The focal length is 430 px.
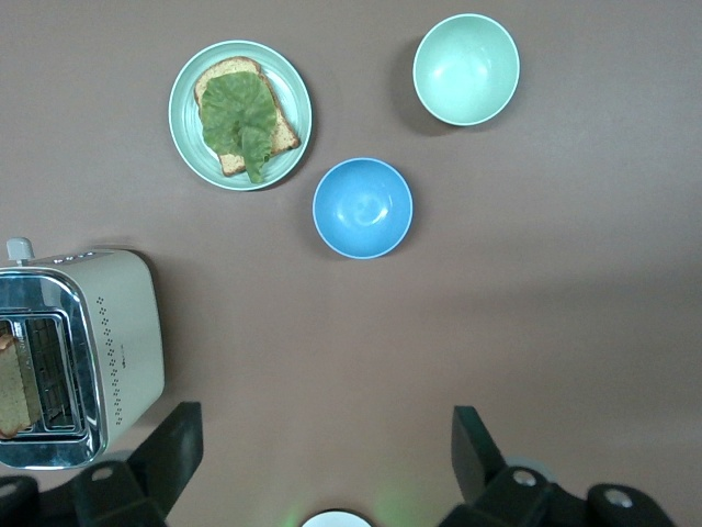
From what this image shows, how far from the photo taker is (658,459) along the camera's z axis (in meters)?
0.683

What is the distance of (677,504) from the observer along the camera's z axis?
0.696 metres

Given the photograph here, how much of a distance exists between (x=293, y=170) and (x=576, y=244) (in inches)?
16.99

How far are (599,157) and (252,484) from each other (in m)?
0.746

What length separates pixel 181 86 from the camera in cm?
58.3

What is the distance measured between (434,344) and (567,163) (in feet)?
1.078

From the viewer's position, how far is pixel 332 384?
675 mm

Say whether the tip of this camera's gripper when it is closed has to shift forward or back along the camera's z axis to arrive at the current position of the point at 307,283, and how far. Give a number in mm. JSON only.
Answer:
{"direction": "forward", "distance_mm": 485}

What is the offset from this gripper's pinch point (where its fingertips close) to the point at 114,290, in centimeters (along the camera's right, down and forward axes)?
(-29.7, -3.4, 37.8)

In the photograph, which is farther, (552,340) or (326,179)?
(552,340)

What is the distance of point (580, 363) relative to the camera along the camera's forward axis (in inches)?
25.91

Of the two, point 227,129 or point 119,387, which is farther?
point 227,129

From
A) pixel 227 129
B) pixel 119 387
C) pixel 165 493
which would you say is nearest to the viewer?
pixel 165 493

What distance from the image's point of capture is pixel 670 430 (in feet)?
2.210

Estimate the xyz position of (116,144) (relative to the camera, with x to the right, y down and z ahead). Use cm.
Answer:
(-34.9, -18.2, 61.9)

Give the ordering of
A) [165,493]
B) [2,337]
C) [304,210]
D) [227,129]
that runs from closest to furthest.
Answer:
1. [165,493]
2. [2,337]
3. [227,129]
4. [304,210]

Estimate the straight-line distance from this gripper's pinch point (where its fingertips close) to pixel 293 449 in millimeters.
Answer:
590

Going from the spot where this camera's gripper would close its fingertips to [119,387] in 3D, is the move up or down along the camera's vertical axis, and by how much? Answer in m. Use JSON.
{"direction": "down", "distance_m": 0.088}

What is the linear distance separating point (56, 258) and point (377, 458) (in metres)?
0.557

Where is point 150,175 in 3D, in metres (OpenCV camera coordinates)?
(-0.301, -0.138, 0.625)

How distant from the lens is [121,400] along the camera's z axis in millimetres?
540

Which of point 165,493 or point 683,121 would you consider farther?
point 683,121

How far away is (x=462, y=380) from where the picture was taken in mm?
668

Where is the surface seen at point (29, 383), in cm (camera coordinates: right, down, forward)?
(-38.6, 13.7, 49.9)

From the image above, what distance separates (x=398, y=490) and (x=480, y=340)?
0.289 m

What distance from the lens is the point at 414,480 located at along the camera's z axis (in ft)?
2.298

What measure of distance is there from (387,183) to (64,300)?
42.0 cm
